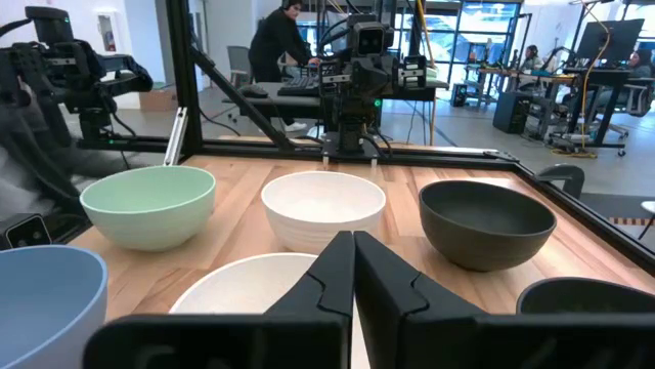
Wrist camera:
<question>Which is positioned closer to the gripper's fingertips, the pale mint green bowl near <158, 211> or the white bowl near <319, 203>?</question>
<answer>the pale mint green bowl</answer>
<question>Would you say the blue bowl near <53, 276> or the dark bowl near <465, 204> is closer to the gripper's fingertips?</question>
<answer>the blue bowl</answer>
